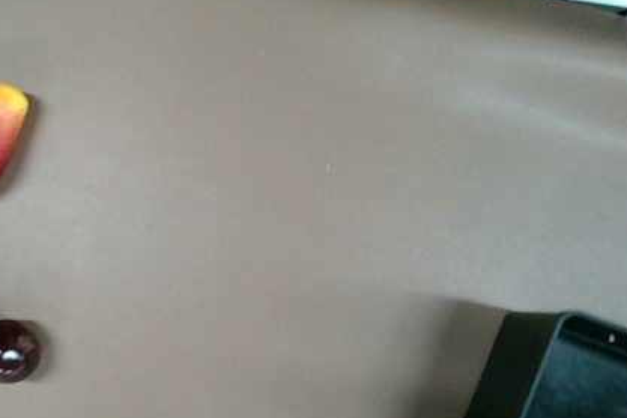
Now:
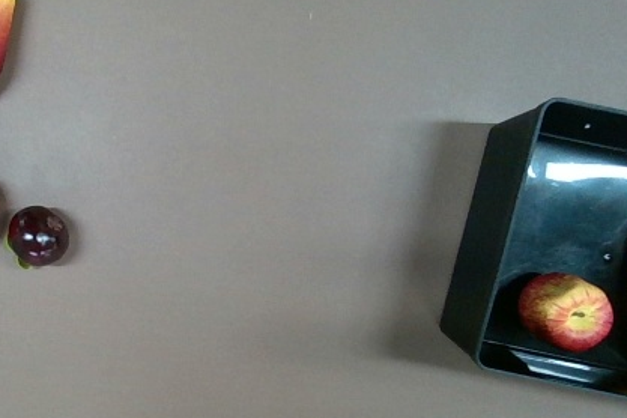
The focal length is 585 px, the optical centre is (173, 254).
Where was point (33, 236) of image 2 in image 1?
[1, 353]
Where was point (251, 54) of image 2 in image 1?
[261, 198]
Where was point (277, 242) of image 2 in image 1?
[259, 398]
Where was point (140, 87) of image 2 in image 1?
[141, 213]
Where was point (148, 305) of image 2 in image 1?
out of view
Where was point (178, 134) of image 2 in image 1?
[172, 267]
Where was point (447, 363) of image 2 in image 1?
out of view
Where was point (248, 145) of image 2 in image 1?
[244, 290]
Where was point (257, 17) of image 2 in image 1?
[273, 161]
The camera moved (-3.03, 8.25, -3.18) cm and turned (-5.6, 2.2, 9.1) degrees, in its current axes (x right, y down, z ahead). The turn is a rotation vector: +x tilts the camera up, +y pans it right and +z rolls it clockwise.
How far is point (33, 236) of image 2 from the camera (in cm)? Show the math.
In image 1: (1, 353)
Lens distortion: small
Without the rotation = (1, 353) rotated by (5.6, -2.2, -9.1) degrees = (-8, 324)
Shift in y = 324 − 236 = 88 px
Pixels from centre = 324 − 254 = 70 px
Depth = (focal length × move down − pixels from centre × move ahead) / shift = (585 × 8.25 − 70 × (-3.18)) / 88 = (4826.25 − (-222.6)) / 88 = 5048.85 / 88 = 57.4 cm
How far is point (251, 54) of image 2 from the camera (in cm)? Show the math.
In image 1: (261, 198)
Lens distortion: small
Without the rotation = (261, 198) rotated by (5.6, -2.2, -9.1) degrees = (225, 129)
Shift in y = 129 − 54 = 75 px
Pixels from centre = 129 − 254 = -125 px
Depth = (focal length × move down − pixels from centre × move ahead) / shift = (585 × 8.25 − (-125) × (-3.18)) / 75 = (4826.25 − 397.5) / 75 = 4428.75 / 75 = 59.0 cm
